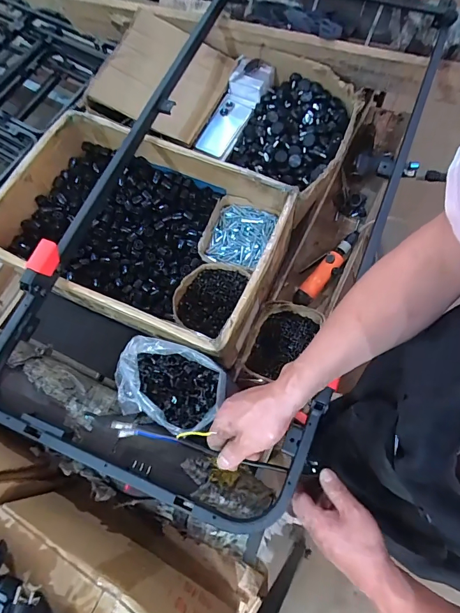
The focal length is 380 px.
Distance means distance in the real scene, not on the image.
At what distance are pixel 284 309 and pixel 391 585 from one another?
18.75 inches

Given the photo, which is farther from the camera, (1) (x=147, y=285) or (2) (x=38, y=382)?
(1) (x=147, y=285)

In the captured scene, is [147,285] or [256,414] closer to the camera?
[256,414]

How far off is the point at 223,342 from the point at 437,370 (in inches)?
13.18

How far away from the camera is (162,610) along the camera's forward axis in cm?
47.5

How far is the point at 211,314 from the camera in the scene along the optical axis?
77.0 cm

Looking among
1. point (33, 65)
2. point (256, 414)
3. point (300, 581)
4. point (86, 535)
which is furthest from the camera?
point (33, 65)

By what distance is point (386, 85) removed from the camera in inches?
35.48

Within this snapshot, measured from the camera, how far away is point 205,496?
1.767 feet

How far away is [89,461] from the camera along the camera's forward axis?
0.532 m

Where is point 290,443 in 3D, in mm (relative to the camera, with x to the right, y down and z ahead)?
(83, 186, 520)

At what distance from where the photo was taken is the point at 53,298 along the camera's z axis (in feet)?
2.627

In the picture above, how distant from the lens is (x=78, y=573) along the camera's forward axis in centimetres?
47.2

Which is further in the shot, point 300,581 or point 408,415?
point 300,581

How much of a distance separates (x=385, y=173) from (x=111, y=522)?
0.725 metres

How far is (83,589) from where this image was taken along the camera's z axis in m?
0.468

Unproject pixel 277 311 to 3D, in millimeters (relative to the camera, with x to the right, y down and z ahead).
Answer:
(100, 11, 793)

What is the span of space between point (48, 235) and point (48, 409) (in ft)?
1.256

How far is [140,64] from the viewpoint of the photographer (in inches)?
36.18

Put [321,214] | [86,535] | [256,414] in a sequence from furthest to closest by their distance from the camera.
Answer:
[321,214] > [86,535] > [256,414]

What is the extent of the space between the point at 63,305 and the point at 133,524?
0.437 meters

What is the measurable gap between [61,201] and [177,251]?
0.268 metres

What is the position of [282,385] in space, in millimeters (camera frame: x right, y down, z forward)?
(65, 96, 464)
